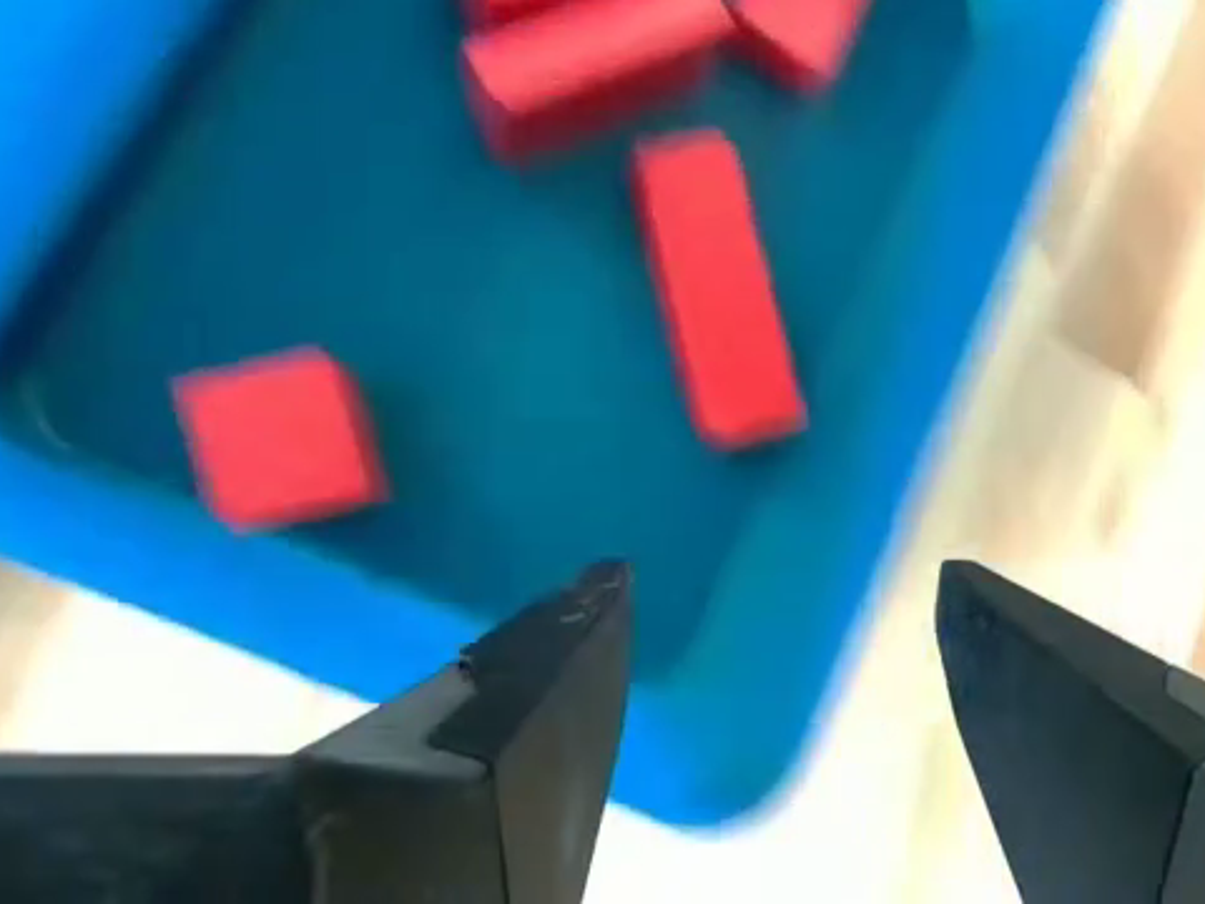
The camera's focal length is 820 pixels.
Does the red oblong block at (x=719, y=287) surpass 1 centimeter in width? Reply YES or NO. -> YES
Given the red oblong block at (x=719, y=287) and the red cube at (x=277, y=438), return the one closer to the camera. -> Closer: the red cube
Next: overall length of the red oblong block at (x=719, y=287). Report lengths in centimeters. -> It measures roughly 7.9 centimeters.
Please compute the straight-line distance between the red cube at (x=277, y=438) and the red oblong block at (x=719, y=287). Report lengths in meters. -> Best guess: 0.104 meters.
